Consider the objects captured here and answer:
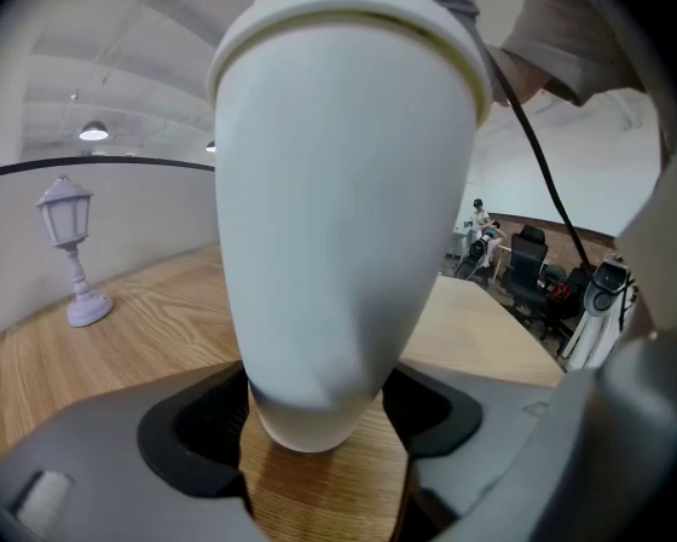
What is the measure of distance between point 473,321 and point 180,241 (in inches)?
27.75

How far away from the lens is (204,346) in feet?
0.485

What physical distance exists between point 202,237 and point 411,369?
0.633 m

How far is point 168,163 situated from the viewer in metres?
0.306

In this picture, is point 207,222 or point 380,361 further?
point 207,222

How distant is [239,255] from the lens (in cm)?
3.9

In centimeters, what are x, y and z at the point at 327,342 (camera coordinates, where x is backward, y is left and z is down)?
(-4.5, 0.3, 1.9)

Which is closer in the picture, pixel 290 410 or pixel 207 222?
pixel 290 410

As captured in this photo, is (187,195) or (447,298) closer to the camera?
(447,298)

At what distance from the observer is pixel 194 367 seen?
122 millimetres

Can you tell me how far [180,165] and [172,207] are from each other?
0.397 ft

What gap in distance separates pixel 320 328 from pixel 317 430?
6.2cm

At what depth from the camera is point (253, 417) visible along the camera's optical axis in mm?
99

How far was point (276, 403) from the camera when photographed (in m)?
0.060

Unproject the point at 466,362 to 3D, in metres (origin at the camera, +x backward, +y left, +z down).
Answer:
(-0.185, -0.156, 0.108)

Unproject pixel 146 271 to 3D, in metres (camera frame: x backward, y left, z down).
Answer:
(-0.263, 0.401, -0.001)

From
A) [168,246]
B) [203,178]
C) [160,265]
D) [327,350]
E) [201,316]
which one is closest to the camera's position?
[327,350]

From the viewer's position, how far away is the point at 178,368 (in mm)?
114

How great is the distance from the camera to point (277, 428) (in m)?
0.070

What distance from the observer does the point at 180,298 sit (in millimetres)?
211

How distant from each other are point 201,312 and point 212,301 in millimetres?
29

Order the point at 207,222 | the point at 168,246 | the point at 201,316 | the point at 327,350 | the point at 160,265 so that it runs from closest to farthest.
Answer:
the point at 327,350 → the point at 201,316 → the point at 160,265 → the point at 168,246 → the point at 207,222

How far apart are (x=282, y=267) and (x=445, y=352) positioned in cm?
24.1
